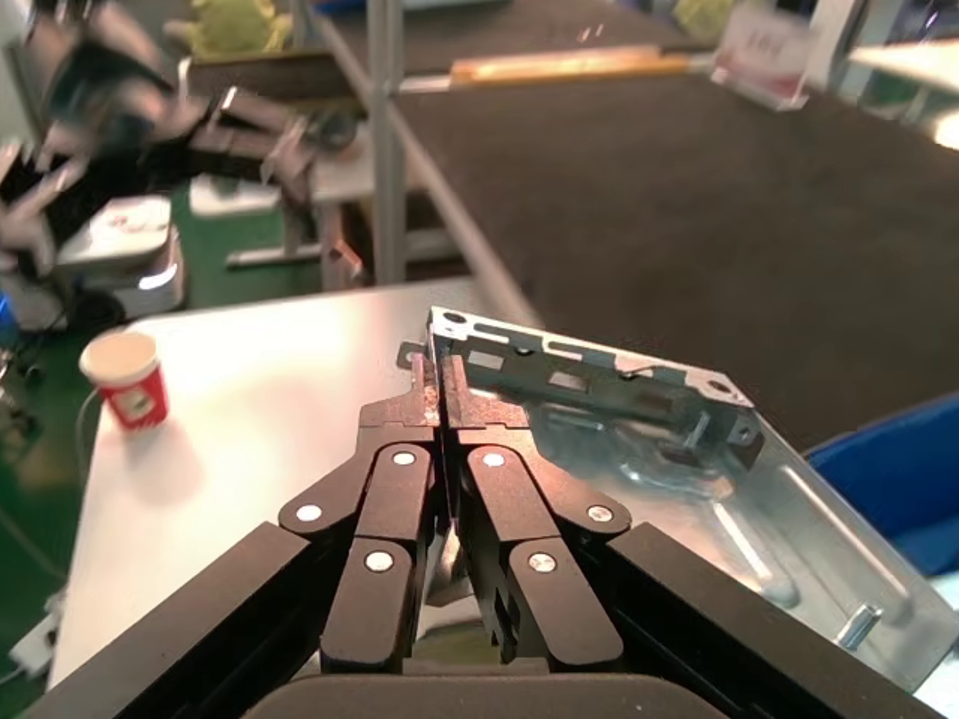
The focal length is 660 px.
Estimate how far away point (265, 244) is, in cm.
235.4
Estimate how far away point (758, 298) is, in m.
0.51
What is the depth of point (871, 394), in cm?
43.0
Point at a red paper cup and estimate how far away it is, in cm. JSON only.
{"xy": [117, 358], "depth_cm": 66.4}
